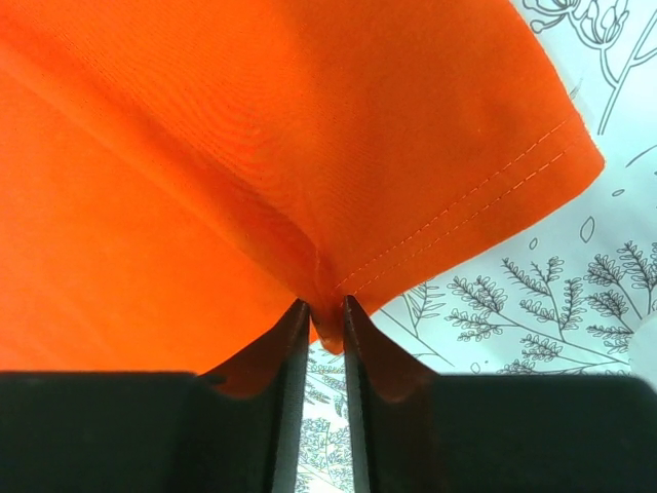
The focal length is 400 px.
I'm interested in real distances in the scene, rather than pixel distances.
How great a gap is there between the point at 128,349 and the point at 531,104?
0.644 feet

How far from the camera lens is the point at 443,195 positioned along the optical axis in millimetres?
133

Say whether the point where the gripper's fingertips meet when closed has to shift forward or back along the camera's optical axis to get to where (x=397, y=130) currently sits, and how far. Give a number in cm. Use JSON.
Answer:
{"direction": "back", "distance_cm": 2.5}

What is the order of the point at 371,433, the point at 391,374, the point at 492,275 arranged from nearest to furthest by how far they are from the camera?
the point at 371,433 < the point at 391,374 < the point at 492,275

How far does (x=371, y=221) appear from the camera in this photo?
14.1cm

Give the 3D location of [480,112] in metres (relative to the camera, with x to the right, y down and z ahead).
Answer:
(0.045, -0.041, 0.118)

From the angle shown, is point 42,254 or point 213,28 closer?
point 213,28

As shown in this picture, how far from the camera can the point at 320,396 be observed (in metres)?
0.20

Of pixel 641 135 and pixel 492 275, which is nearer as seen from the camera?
pixel 641 135

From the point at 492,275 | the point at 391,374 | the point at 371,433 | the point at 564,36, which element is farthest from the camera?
the point at 492,275

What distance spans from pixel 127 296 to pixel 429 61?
150 millimetres

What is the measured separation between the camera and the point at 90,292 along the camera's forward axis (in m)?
0.18

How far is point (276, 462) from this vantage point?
0.207 feet

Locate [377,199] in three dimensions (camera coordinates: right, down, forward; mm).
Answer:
(16, -17, 137)

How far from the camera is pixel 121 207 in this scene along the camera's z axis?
0.15 m

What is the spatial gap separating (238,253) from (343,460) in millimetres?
152

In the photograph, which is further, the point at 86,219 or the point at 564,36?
the point at 86,219

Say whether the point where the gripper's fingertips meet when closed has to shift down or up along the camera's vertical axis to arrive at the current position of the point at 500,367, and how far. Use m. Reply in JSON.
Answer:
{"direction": "down", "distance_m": 0.032}

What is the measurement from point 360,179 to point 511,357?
0.11 metres

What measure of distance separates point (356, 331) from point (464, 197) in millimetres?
60

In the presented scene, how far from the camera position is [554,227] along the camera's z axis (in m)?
0.14

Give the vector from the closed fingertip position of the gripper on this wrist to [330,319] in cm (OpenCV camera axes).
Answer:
(0.2, 0.7, 0.7)

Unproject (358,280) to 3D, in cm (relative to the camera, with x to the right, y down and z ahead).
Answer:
(1.1, 1.1, 15.1)

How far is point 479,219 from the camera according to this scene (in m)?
0.14

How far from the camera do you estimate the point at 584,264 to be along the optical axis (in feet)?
0.47

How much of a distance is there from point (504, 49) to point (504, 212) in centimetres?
4.9

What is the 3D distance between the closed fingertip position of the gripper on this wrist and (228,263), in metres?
0.04
